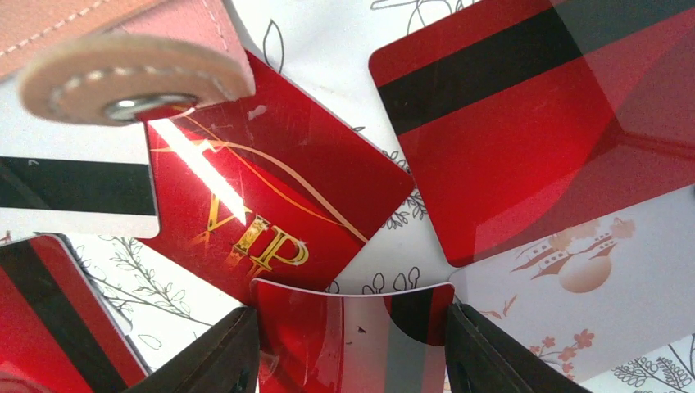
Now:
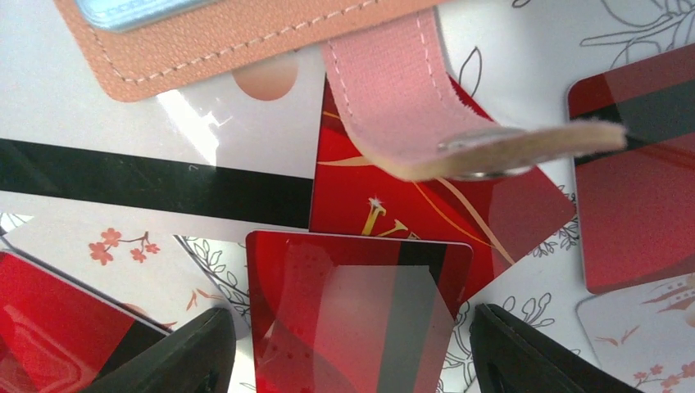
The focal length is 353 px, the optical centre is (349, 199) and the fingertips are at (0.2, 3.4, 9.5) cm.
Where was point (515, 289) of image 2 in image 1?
[380, 265]
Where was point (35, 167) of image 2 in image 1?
out of view
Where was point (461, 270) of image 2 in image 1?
[317, 252]
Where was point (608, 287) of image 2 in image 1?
[469, 258]
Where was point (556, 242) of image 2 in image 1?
[407, 212]
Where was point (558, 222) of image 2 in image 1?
[400, 189]
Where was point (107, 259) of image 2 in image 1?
out of view
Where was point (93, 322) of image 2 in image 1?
out of view
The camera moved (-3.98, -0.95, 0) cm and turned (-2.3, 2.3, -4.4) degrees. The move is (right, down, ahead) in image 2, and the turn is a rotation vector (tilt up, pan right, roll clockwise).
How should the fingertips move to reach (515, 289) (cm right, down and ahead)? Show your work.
Match in image 1: (380, 265)
Lens distortion: small
With the camera's turn undone = (380, 265) rotated by (2.3, -2.3, 4.4) degrees = (361, 252)
Shift in x = 361 - 515 = -154 px
Pixels from centre = 361 - 349 = 12 px
Depth = (focal length * move right - pixels from centre * move ahead) / shift = (353 * (-3.98) - 12 * 0) / (-154) = (-1404.94 - 0) / (-154) = -1404.94 / (-154) = 9.1 cm
Right of the camera = (x - centre x) * depth / focal length = (515 - 349) * 9.1 / 353 = 4.3 cm
Down from the camera = (y - centre y) * depth / focal length = (289 - 199) * 9.1 / 353 = 2.3 cm
Offset = (right, down, depth) - fingertips = (4.3, 2.3, 9.1) - (0.2, 3.4, 9.5) = (4.1, -1.1, -0.4) cm
Between the fingers? maybe
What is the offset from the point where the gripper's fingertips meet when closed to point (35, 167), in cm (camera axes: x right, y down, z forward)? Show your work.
Match in image 1: out of view, so can't triangulate
Depth by eye: about 7.7 cm
Right of the camera = (x - centre x) * depth / focal length = (35 - 349) * 7.7 / 353 = -6.8 cm
Down from the camera = (y - centre y) * depth / focal length = (167 - 199) * 7.7 / 353 = -0.7 cm
Offset = (right, down, depth) - fingertips = (-6.8, -0.7, 7.7) - (0.2, 3.4, 9.5) = (-7.0, -4.1, -1.8) cm
Between the fingers? no
